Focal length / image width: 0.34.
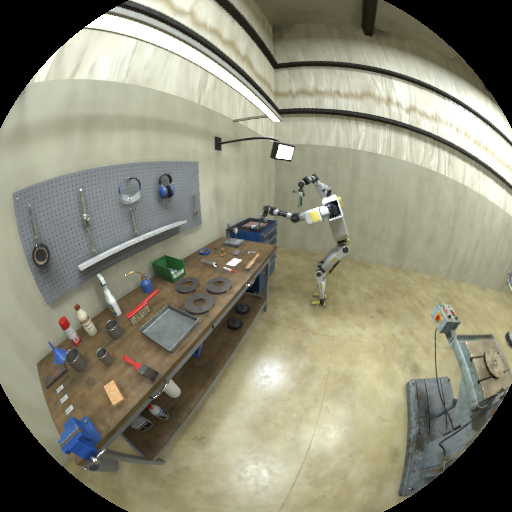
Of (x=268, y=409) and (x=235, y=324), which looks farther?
(x=235, y=324)

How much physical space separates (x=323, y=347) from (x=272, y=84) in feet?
15.877

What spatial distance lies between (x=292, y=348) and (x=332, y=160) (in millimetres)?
3375

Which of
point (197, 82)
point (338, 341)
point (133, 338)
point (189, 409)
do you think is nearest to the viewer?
point (133, 338)

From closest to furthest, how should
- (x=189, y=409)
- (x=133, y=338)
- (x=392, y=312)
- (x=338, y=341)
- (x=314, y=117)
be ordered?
(x=133, y=338), (x=189, y=409), (x=338, y=341), (x=392, y=312), (x=314, y=117)

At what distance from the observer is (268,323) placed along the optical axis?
6.420 feet

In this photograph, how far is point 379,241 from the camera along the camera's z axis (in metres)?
3.092

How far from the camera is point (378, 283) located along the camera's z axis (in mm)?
2608

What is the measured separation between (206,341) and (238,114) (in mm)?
2736

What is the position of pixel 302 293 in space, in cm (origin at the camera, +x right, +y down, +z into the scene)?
(69.8, 56.3, 248.3)

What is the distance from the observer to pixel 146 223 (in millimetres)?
1047

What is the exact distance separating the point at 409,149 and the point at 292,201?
9.790ft

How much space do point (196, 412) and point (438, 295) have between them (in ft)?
14.253

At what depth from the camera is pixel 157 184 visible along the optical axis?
1.052m

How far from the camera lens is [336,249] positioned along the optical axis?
1.981 meters

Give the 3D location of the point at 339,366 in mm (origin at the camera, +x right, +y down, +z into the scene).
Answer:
(835, 1105, 1337)

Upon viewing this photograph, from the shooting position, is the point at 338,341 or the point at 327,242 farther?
the point at 327,242

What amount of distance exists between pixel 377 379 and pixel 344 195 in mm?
3224

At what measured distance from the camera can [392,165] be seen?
2.360m

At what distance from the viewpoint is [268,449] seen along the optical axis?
678 millimetres

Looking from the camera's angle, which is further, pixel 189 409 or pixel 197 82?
pixel 197 82

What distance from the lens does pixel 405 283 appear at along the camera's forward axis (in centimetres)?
252.1

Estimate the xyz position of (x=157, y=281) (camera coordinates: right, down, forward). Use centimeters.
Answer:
(-74.4, 19.3, 114.8)
